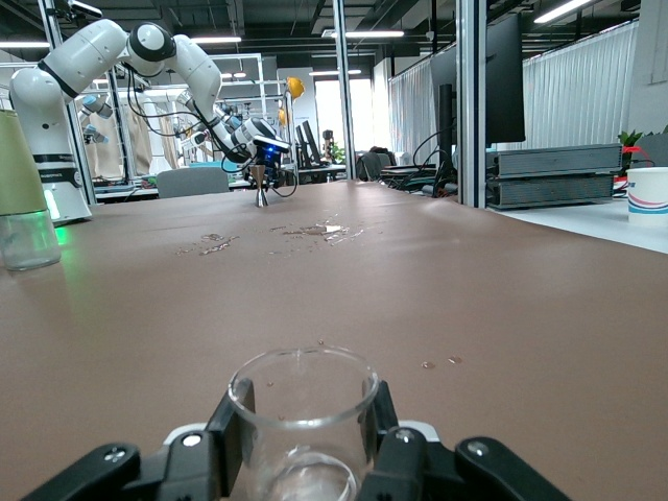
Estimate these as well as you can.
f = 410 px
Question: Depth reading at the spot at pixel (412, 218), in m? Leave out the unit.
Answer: 0.776

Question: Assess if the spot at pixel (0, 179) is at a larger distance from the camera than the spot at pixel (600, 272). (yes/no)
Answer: yes

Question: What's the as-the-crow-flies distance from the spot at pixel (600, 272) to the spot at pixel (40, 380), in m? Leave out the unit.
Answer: 0.485

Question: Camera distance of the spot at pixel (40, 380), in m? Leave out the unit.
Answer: 0.273

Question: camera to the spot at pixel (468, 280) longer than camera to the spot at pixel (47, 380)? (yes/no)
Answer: yes

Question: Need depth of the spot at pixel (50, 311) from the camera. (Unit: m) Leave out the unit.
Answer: 0.414

